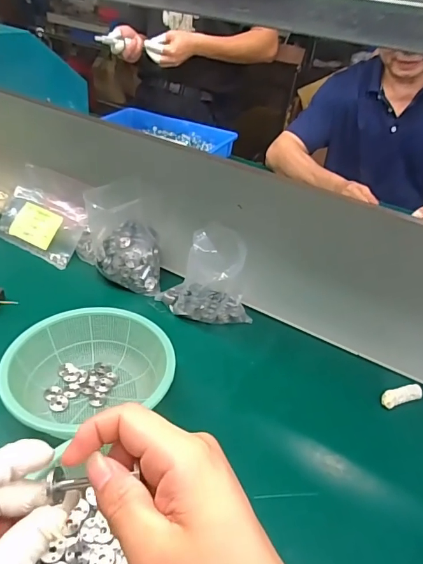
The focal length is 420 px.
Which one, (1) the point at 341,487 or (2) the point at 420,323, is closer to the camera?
(1) the point at 341,487

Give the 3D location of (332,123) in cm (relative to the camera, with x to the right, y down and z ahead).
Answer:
(33.3, -43.7, 116.2)

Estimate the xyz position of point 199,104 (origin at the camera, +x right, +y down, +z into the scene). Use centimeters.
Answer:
(-3.6, -54.2, 128.9)

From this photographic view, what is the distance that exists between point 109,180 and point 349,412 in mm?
552

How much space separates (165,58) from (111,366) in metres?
0.884

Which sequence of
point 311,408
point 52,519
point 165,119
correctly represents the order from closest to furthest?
point 52,519 < point 311,408 < point 165,119

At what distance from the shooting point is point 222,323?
0.652m

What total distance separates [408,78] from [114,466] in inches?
45.25

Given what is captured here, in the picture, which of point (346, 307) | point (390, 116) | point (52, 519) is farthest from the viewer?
point (390, 116)

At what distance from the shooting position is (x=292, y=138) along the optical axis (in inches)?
45.22

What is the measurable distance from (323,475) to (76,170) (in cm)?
62.3

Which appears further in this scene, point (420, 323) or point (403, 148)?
point (403, 148)

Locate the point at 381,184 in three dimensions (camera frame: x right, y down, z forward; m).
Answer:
(0.472, -0.272, 1.176)

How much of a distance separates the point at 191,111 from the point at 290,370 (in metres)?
0.959

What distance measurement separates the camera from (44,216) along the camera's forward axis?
0.761 m

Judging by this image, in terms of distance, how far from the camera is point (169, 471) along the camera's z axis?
0.701 feet

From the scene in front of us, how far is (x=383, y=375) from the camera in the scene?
59.7 cm

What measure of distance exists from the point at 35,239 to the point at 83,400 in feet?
1.188

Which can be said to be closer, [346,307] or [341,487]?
[341,487]

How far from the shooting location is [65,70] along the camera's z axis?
41.18 inches

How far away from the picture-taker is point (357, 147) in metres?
1.162

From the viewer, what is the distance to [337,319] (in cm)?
65.4

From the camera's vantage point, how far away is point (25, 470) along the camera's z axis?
0.236 m
